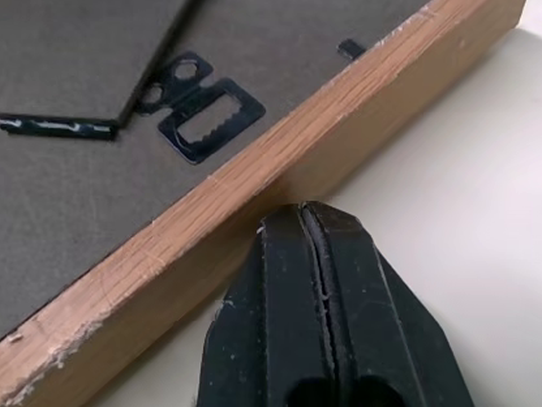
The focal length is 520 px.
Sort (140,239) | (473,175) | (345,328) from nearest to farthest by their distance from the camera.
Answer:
(345,328) < (140,239) < (473,175)

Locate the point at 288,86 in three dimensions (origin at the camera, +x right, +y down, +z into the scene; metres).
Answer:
(0.004, -0.025, 0.109)

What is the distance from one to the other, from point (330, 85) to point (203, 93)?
2.8cm

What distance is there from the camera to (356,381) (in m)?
0.059

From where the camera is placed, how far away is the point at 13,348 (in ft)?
0.268

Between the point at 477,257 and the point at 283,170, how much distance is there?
0.049 meters

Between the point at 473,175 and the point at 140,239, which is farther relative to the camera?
the point at 473,175

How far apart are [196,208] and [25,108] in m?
0.055

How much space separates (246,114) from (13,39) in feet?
0.238

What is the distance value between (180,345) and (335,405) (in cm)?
5.2

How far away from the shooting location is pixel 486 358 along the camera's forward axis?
10.2 cm

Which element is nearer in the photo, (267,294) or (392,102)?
(267,294)

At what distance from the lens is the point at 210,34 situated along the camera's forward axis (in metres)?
0.122

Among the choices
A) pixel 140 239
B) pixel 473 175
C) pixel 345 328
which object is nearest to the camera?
pixel 345 328

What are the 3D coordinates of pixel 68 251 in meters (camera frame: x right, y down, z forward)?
(-0.037, 0.009, 0.092)

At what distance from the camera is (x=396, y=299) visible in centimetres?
6.9

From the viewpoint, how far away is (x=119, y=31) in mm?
124

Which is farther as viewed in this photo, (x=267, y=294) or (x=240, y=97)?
(x=240, y=97)

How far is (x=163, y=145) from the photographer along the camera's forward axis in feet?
0.345

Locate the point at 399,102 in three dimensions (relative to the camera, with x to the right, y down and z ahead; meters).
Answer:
(0.027, -0.022, 0.110)

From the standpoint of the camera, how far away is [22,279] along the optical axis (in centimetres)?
9.0

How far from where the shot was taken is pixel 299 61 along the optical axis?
0.370 feet
